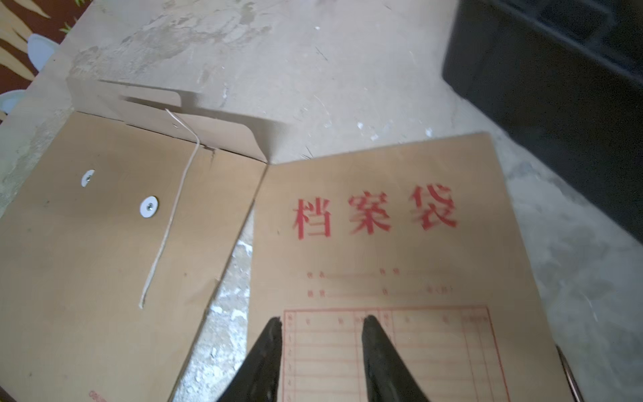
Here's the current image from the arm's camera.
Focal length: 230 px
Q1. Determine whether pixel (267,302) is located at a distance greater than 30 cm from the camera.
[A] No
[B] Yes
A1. [A] No

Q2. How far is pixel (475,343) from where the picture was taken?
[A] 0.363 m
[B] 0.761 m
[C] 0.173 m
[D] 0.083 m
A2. [C] 0.173 m

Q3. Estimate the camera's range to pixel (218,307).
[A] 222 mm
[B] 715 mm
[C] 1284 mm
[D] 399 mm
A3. [A] 222 mm

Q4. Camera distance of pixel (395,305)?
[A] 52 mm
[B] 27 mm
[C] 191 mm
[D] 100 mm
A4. [C] 191 mm

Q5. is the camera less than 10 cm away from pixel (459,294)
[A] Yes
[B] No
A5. [B] No

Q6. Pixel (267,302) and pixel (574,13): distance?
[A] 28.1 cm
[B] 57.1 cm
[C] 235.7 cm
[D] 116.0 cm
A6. [A] 28.1 cm

